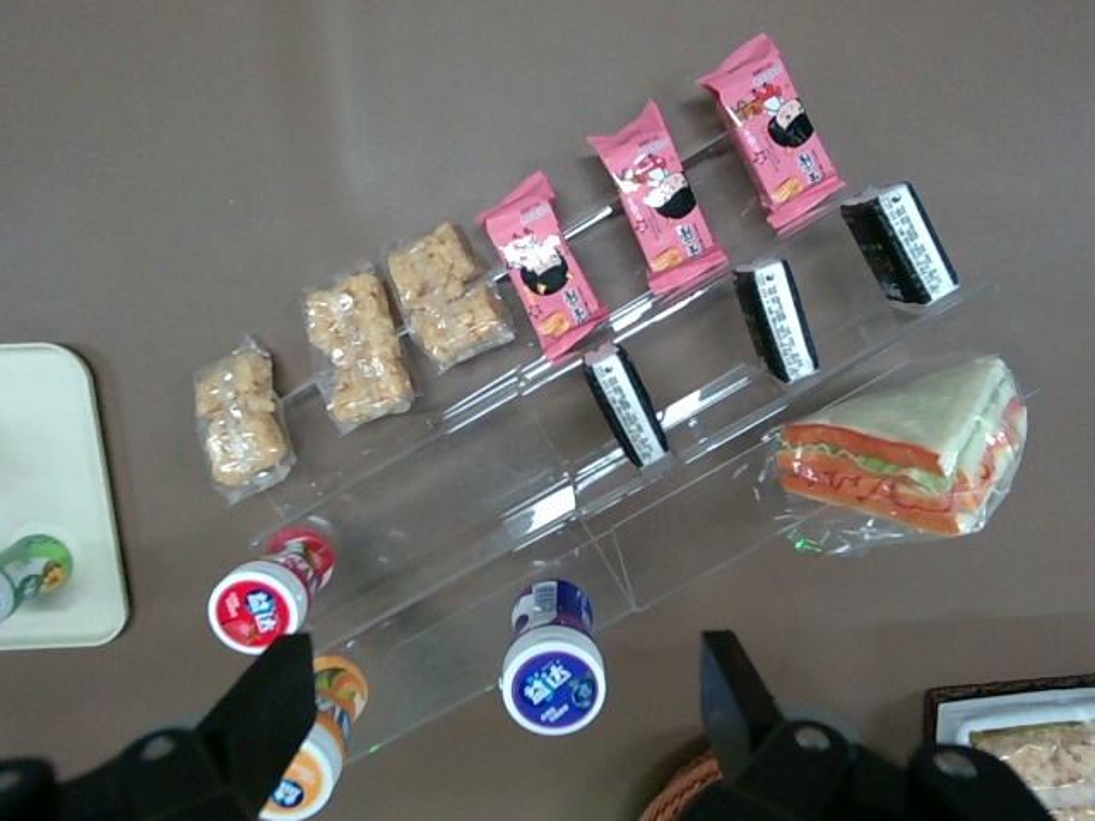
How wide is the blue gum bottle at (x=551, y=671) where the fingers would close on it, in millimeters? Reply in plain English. The blue gum bottle at (x=551, y=671) has a width of 53 millimeters.
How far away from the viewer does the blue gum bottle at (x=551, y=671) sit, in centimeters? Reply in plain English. From the viewpoint of this photo, the blue gum bottle at (x=551, y=671) is 34.0 centimeters away.
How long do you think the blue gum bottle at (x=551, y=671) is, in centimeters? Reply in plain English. The actual length of the blue gum bottle at (x=551, y=671) is close to 9.2 centimeters.
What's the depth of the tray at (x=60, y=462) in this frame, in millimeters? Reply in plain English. The distance between the lens and the tray at (x=60, y=462) is 555 millimeters.
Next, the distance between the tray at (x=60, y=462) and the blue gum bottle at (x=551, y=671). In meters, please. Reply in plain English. Between the tray at (x=60, y=462) and the blue gum bottle at (x=551, y=671), the distance is 0.479 meters.
